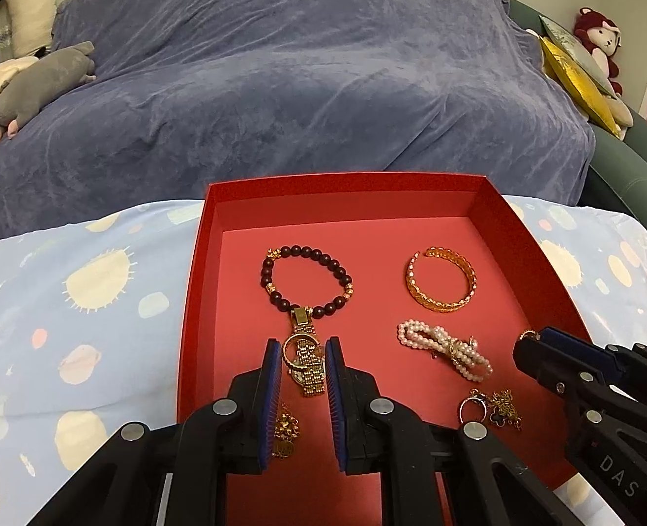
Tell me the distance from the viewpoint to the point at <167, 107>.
I'd estimate 54.6 centimetres.
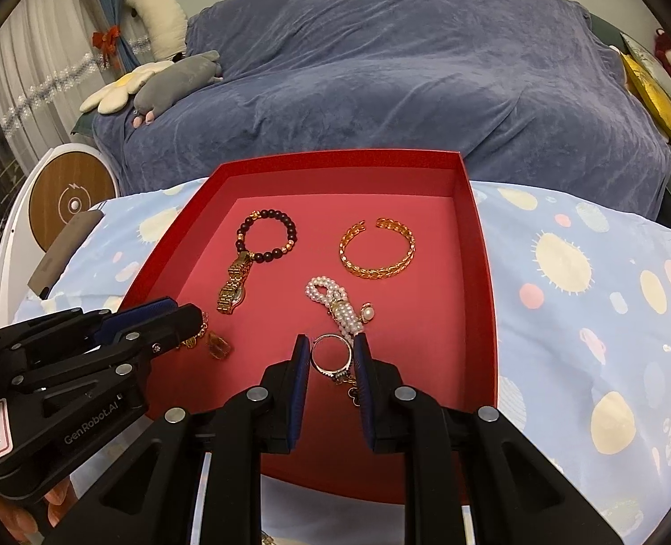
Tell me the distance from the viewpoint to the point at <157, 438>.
I'd estimate 5.2 centimetres.
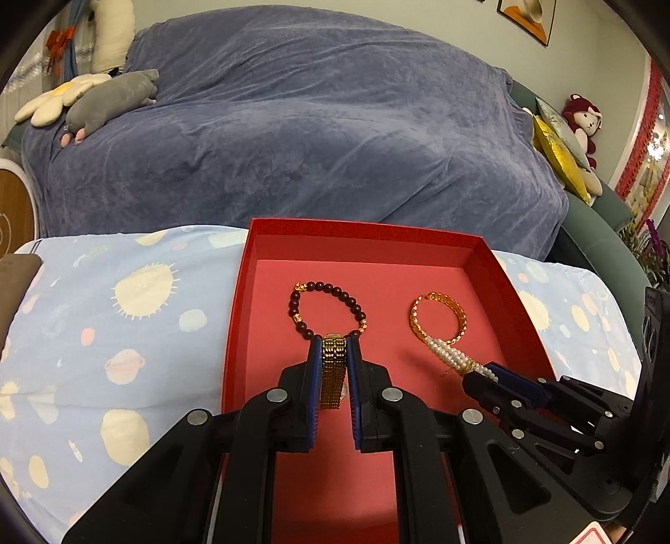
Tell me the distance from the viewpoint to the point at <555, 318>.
I'd estimate 26.6 centimetres.
